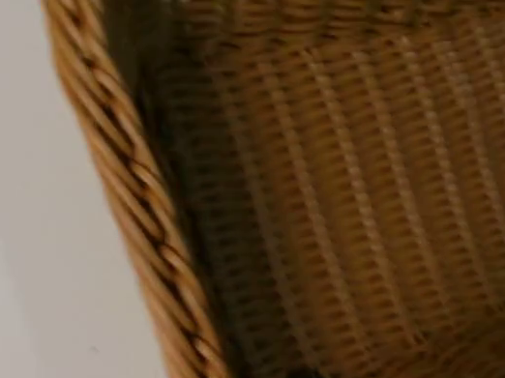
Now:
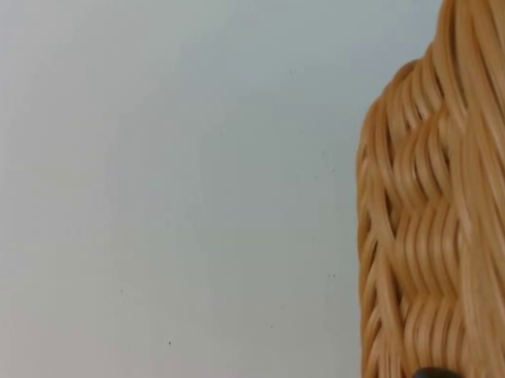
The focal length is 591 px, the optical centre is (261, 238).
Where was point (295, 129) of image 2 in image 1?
out of view
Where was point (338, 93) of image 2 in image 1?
out of view
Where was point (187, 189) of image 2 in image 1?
out of view
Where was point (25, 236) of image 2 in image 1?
out of view
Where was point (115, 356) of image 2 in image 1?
out of view
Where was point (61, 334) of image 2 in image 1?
out of view
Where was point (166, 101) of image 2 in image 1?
out of view
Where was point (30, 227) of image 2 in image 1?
out of view
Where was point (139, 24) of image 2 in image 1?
out of view
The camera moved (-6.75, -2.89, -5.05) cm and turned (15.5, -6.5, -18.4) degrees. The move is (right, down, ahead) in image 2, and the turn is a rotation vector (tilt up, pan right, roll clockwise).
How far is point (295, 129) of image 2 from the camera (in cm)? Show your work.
Same point in image 1: out of view, so can't triangulate
Depth by eye ≈ 30.0 cm
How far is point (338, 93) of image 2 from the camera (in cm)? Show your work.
Same point in image 1: out of view, so can't triangulate
Depth by eye ≈ 31.5 cm
